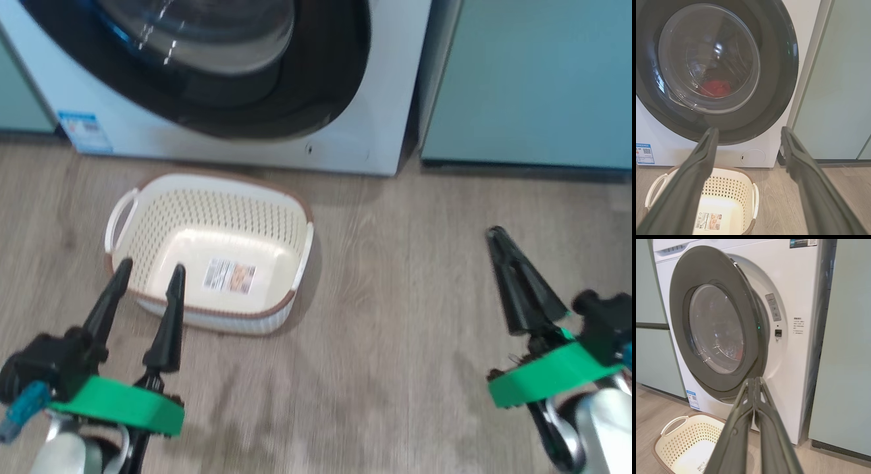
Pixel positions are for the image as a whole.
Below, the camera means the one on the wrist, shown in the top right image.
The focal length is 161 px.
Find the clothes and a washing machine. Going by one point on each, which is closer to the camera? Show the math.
Clothes: at (715, 88), depth ~ 55.9 cm
Washing machine: at (660, 146), depth ~ 63.6 cm
Compare the depths: 55.9 < 63.6
Closer to the camera: clothes
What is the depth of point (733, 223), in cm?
53.8
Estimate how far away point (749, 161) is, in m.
0.73
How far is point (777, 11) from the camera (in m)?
0.39
